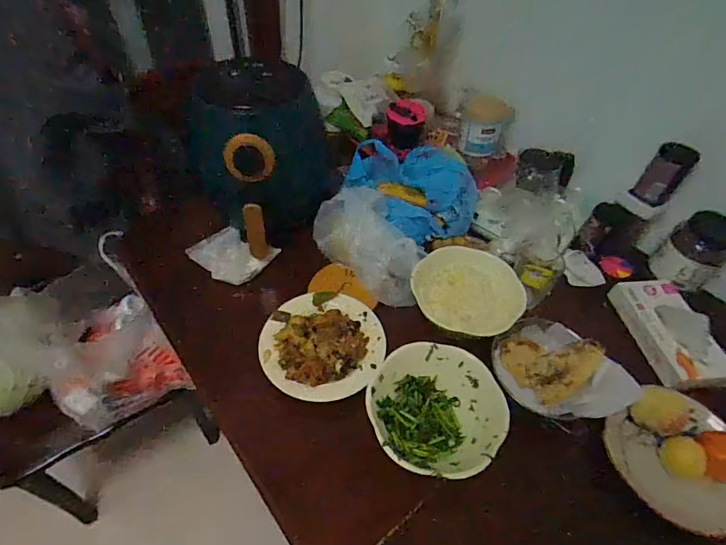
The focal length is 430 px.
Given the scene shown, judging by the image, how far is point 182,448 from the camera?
132.9 centimetres

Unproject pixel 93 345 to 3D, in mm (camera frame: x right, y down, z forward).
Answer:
(-634, 172, 1005)

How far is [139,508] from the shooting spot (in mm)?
1250

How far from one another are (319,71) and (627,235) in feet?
2.86

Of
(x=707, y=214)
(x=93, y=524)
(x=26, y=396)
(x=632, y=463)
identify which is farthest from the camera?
(x=93, y=524)

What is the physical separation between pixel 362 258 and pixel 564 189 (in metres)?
0.54

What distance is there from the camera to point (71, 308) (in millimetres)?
985

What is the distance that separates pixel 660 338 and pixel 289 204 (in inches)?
28.91

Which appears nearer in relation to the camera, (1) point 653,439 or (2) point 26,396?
(1) point 653,439

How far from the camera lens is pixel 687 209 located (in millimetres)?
794

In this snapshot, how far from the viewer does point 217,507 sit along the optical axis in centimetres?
133.5

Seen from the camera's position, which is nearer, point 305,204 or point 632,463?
point 632,463

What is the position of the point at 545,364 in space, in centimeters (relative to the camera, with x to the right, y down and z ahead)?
(30.2, 15.1, 70.6)

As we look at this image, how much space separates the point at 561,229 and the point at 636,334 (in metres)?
0.24

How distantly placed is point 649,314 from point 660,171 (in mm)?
280

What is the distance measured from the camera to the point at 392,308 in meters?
0.81

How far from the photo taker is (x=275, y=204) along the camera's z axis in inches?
34.40

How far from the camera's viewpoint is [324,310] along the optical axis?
0.76 m

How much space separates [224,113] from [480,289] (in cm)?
58.9

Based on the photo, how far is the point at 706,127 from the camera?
750 millimetres

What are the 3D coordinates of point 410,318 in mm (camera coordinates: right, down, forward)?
(89, 86, 804)

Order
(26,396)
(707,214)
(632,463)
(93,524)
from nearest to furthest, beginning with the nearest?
(632,463) < (707,214) < (26,396) < (93,524)

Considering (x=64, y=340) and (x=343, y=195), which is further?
(x=64, y=340)
